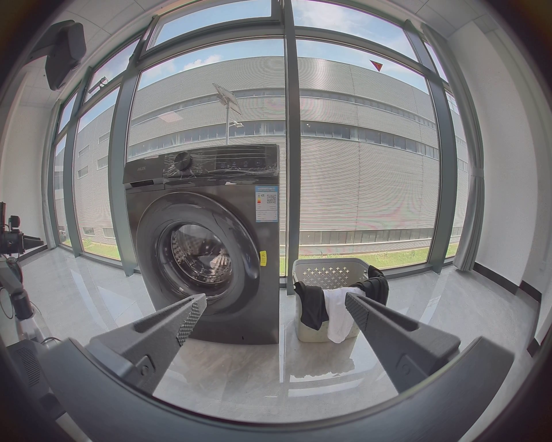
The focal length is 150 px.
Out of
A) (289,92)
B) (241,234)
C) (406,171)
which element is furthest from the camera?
(406,171)

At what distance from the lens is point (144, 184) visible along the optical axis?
1.385ft

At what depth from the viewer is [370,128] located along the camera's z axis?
89.3 centimetres

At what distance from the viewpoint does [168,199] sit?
1.320 ft

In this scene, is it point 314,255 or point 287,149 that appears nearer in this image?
point 287,149

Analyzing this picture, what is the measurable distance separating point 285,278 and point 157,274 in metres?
0.876

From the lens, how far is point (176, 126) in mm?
927

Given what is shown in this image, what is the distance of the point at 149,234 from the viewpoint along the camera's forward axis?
43.7 centimetres

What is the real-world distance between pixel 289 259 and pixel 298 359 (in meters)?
0.565

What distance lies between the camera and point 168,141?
0.950 metres

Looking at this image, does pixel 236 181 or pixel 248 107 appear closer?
pixel 236 181

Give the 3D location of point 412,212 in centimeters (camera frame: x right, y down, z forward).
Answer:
(120.3, -7.5, 102.5)

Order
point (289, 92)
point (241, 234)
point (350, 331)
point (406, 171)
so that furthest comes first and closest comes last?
point (406, 171)
point (289, 92)
point (350, 331)
point (241, 234)

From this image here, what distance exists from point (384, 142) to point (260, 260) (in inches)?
48.75

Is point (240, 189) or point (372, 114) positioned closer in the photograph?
point (240, 189)

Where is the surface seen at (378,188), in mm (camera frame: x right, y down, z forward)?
(776, -244, 982)

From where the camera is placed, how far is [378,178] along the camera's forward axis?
3.173ft

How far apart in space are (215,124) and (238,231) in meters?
0.950

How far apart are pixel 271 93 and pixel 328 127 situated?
1.561 ft

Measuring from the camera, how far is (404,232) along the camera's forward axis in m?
1.065

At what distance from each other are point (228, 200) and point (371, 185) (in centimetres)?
101.8

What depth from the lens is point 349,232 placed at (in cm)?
106.1

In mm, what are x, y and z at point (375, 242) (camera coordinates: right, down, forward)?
(817, 177, 1079)
